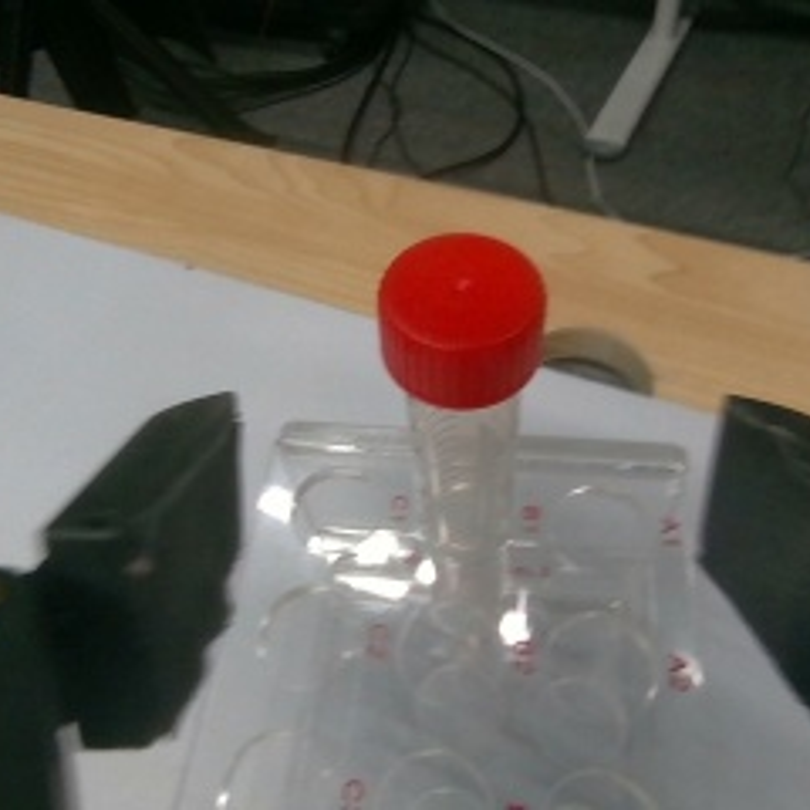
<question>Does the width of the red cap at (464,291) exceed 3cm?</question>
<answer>No.</answer>
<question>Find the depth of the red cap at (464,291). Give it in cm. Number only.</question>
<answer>8.9</answer>
